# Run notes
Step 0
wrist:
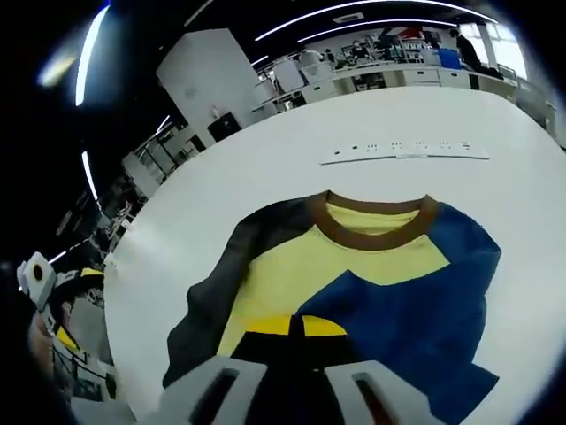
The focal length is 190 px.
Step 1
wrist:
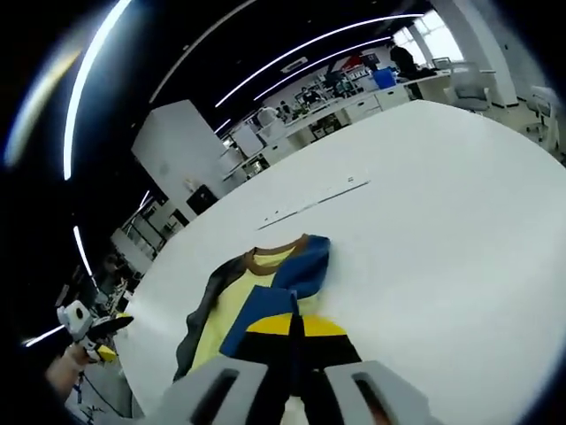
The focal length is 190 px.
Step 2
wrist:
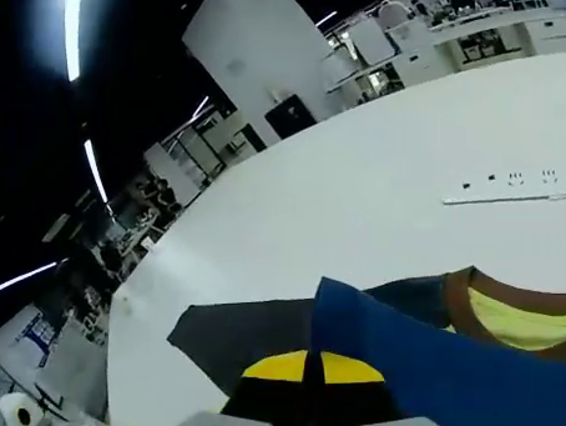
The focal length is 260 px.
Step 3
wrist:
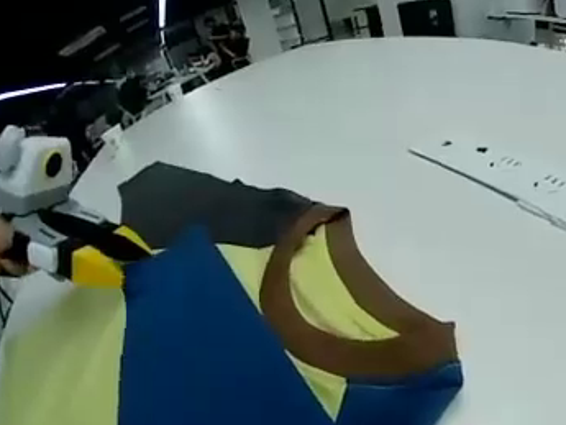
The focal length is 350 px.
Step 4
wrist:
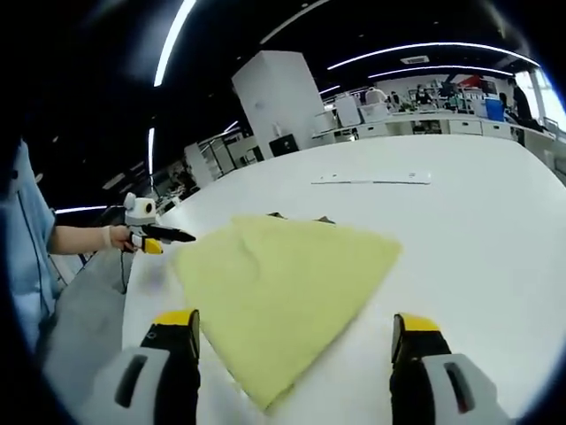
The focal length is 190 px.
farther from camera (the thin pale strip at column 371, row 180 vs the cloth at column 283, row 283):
The thin pale strip
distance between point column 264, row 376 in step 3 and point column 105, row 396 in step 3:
0.117 metres
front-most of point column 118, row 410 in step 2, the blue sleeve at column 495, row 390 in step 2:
The blue sleeve at column 495, row 390 in step 2
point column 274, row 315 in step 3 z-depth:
0.175 metres
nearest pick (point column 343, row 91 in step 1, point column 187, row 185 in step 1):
Point column 187, row 185 in step 1
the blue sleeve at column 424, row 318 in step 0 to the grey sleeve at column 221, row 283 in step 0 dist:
0.188 metres
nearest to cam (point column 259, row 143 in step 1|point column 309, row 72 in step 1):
Point column 259, row 143 in step 1
